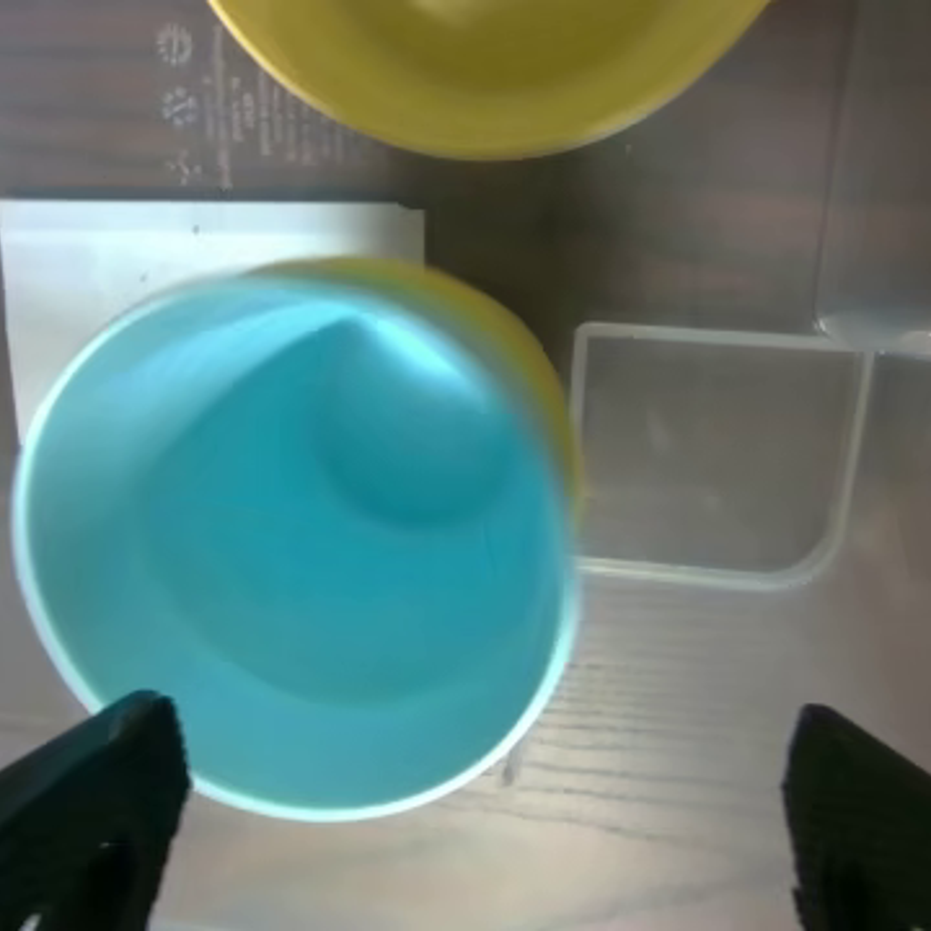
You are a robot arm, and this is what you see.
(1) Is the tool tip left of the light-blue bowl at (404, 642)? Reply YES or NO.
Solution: NO
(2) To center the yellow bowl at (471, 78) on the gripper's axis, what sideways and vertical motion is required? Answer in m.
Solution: left: 0.001 m, up: 0.071 m
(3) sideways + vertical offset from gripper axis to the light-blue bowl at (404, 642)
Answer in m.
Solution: left: 0.015 m, down: 0.037 m
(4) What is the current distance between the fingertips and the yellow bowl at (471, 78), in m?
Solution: approximately 0.149 m
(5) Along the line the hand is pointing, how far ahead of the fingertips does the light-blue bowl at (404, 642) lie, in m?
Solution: approximately 0.073 m
